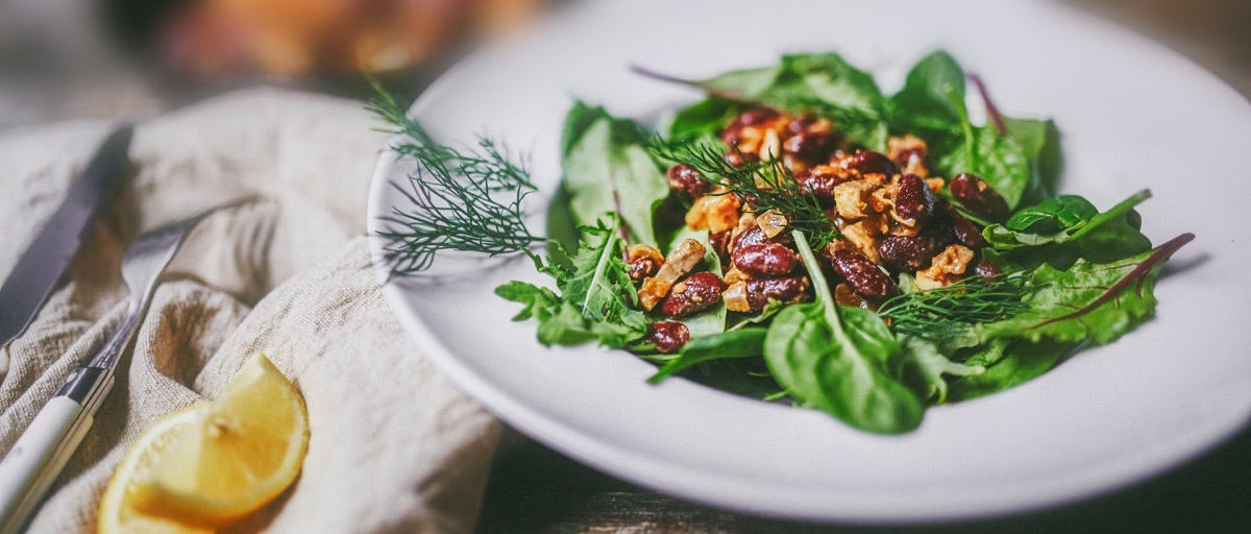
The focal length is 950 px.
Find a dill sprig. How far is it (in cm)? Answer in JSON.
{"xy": [449, 195], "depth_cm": 27.1}
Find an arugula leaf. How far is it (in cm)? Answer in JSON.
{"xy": [1086, 299], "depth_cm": 23.0}
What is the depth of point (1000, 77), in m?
0.310
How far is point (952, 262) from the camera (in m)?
0.242
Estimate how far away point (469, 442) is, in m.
0.213
